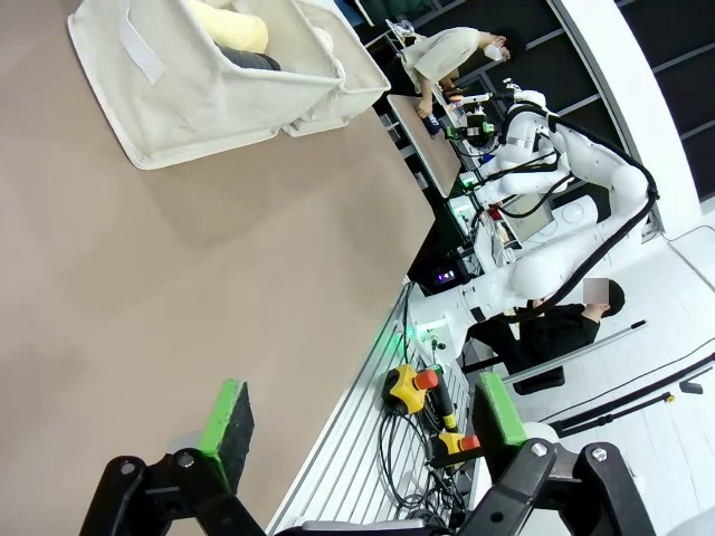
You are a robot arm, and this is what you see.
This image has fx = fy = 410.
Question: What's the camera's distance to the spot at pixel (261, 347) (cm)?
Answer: 37.8 cm

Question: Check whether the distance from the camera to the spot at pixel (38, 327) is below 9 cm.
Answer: nope

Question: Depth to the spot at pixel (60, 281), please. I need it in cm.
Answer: 23.0 cm

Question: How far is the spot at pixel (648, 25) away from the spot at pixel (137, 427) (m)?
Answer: 4.984 m

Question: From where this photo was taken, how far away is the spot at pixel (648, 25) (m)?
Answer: 2.860 m

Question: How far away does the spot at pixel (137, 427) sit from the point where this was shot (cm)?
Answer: 23.9 cm

